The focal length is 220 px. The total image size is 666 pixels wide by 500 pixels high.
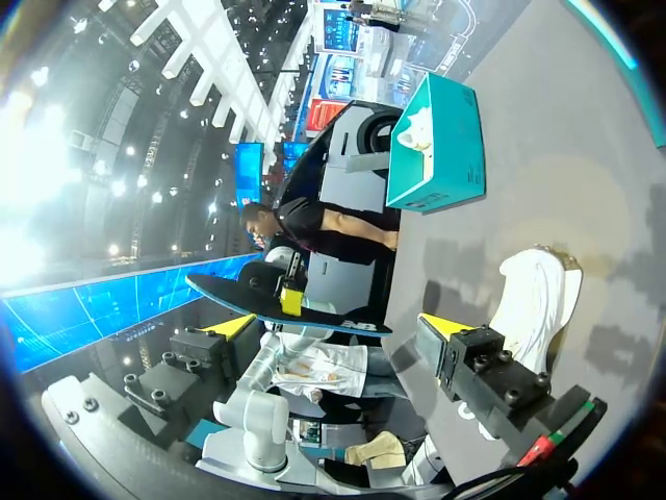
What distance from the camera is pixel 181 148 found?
396.1 cm

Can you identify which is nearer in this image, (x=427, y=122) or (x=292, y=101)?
(x=427, y=122)

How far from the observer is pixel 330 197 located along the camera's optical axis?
2.652 metres

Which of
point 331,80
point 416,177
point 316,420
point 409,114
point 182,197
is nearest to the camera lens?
point 409,114

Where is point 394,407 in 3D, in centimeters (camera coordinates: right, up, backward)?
(76.6, -224.0, -224.8)

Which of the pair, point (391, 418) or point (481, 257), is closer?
point (481, 257)

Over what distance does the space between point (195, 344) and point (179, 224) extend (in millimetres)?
5952

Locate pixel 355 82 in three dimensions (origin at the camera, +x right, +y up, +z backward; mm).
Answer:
(536, 4747, -5436)

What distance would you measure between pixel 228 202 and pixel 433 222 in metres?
6.562

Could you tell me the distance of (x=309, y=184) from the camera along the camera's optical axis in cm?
270.9

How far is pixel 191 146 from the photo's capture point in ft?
14.066

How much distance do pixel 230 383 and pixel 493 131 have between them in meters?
0.561

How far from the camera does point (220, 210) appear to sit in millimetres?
5839

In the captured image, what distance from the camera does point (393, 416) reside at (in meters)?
2.201

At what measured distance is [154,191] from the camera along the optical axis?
3510 millimetres

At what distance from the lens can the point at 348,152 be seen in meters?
2.658

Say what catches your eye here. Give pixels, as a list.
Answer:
- shoe (536, 303)

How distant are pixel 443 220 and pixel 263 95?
7451mm
